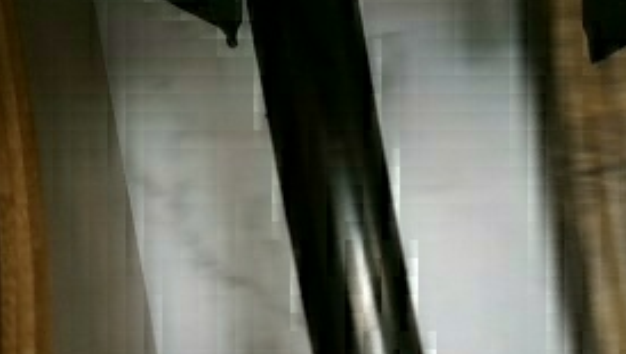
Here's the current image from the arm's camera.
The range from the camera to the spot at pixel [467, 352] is 219 mm.
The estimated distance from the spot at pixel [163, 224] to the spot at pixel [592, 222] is 126 mm.
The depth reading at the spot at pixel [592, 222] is 208 mm.
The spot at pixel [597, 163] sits 210 mm from the camera.
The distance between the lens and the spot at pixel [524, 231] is 220 mm.
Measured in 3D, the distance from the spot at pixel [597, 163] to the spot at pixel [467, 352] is 68 mm.
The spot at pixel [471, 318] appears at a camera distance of 219 mm.
